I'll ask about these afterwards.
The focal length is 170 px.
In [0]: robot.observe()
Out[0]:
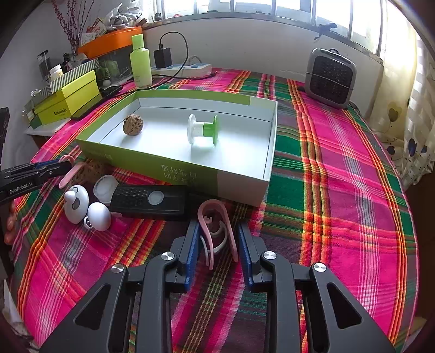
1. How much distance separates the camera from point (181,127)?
9 inches.
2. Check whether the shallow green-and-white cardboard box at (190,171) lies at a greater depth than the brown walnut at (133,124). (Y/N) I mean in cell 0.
N.
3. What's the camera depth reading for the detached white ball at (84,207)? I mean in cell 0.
5 inches.
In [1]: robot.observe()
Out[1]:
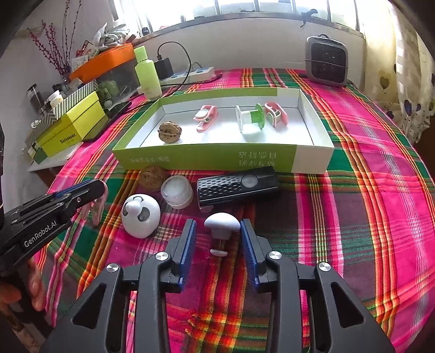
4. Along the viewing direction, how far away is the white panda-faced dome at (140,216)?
5 inches.
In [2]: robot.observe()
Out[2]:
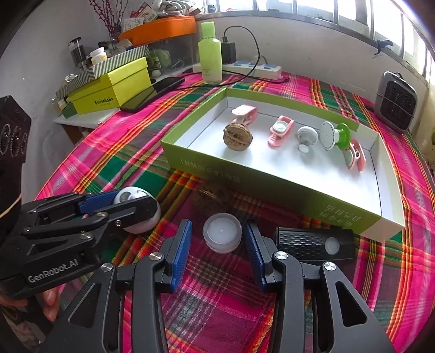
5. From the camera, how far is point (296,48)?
15 inches.
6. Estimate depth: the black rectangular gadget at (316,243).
4 inches.
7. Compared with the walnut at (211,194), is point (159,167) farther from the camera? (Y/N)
Y.
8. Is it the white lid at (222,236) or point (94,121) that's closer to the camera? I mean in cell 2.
The white lid at (222,236).
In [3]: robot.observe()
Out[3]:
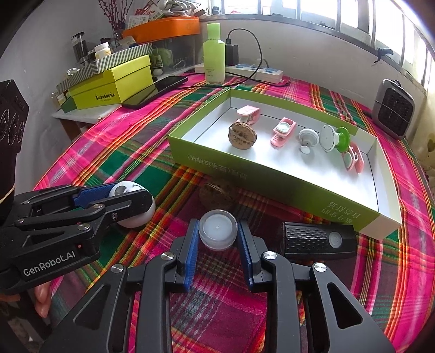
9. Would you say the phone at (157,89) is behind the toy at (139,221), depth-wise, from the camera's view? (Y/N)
Y.
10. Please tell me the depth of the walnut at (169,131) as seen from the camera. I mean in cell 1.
8 inches.
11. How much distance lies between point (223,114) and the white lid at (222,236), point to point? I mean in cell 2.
7 inches.
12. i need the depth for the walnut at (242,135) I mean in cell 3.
7 inches.
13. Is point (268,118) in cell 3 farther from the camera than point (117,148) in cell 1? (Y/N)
Y.
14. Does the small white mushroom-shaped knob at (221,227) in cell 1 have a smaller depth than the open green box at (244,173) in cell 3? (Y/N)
Y.
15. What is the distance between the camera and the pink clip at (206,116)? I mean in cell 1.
8 inches.
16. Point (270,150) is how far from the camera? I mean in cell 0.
6 inches.
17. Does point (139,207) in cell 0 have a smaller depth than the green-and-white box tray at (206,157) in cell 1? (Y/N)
Y.
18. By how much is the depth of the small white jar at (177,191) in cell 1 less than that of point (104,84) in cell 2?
6 inches.
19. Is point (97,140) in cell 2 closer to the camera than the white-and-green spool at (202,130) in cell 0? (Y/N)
N.
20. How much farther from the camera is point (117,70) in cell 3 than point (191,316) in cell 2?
7 inches.
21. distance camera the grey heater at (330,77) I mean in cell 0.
10 inches.
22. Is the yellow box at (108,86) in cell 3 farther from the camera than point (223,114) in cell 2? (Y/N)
Y.
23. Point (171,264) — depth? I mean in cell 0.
3 inches.
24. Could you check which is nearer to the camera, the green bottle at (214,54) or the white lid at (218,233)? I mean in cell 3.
The white lid.
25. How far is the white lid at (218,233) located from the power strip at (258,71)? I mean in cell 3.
16 inches.
